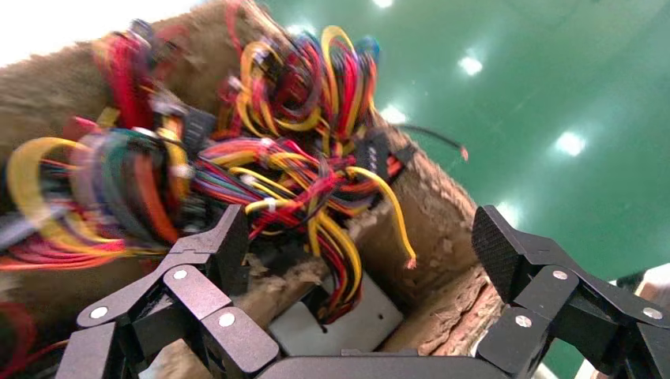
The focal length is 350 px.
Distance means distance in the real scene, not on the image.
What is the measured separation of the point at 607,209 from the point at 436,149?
0.699 metres

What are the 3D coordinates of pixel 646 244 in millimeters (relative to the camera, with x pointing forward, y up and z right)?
(1278, -191, 1158)

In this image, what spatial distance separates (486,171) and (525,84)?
608mm

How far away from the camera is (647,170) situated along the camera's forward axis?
145.5cm

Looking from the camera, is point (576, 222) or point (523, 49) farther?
point (523, 49)

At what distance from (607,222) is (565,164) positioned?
275 mm

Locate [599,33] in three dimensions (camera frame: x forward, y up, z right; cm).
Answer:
(192.4, 90.2, 147.6)

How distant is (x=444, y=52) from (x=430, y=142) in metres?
0.596

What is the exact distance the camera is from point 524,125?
5.002 ft

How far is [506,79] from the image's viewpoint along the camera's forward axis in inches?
65.58

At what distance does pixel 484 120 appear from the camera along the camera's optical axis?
1.519m

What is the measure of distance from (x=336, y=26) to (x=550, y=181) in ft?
4.015

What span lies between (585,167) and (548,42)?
2.695ft

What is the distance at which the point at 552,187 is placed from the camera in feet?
4.489

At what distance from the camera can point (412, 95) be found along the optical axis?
61.22 inches

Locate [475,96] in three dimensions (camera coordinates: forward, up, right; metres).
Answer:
(1.586, 0.447, 0.637)

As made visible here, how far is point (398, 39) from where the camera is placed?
1.739 metres

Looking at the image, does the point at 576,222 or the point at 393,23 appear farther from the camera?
the point at 393,23

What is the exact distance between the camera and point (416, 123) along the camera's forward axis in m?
1.475

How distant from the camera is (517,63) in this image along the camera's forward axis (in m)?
1.727
